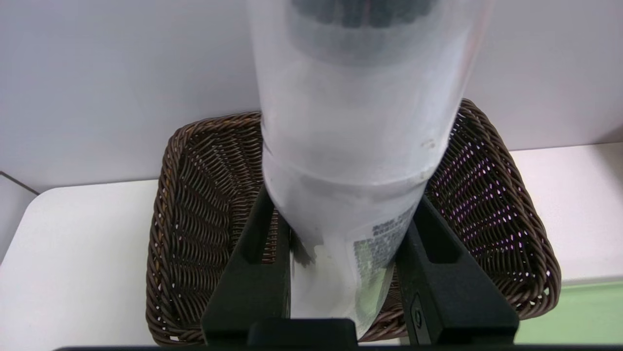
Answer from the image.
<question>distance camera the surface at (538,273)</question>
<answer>About 22.3 cm.</answer>
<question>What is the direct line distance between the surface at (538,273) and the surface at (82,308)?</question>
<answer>About 41.6 cm.</answer>
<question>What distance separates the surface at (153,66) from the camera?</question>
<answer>About 26.0 cm.</answer>
